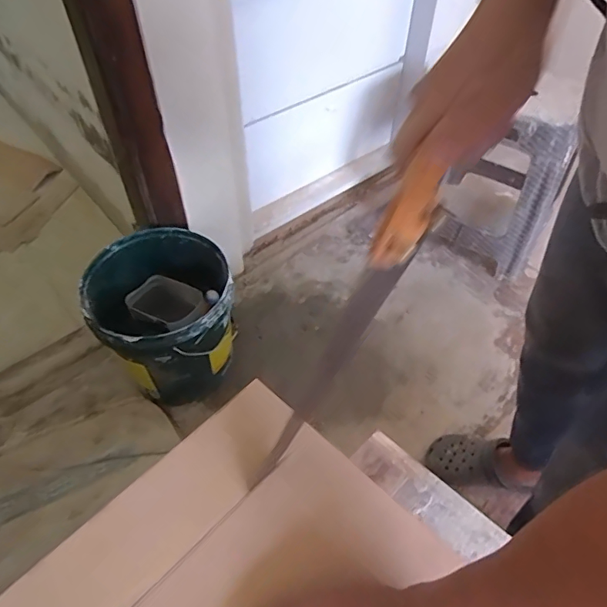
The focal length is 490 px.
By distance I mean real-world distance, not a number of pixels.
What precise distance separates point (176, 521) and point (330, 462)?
14.6 cm

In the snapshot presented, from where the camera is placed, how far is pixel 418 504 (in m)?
0.450

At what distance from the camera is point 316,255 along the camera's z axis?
1486 mm

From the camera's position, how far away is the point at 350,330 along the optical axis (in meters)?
1.301

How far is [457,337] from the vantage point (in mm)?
1313

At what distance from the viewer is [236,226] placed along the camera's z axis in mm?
1285

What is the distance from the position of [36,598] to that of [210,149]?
0.906m

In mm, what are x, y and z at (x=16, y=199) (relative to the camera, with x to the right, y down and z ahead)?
(-967, -352, 1639)

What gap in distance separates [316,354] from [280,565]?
86.3 cm

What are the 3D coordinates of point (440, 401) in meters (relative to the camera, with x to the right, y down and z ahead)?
(0.332, 0.237, 1.176)

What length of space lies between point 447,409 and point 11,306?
4.081 ft

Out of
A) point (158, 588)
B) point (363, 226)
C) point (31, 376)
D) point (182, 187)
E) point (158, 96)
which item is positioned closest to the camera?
point (158, 588)

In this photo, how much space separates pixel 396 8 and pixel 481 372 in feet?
3.473

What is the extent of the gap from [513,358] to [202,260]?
0.821 m

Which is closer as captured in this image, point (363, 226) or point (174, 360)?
point (174, 360)

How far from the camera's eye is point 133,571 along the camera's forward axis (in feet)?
1.284

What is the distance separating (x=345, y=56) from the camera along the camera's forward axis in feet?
4.533

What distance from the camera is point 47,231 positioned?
1.578 meters

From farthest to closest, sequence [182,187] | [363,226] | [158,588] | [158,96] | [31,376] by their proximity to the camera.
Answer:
[363,226], [31,376], [182,187], [158,96], [158,588]

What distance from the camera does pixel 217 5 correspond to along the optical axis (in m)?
0.920

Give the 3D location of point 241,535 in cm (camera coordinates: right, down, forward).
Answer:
(-5.3, 19.8, 41.5)

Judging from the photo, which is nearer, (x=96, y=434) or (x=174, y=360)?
(x=174, y=360)

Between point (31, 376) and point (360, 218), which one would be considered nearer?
point (31, 376)
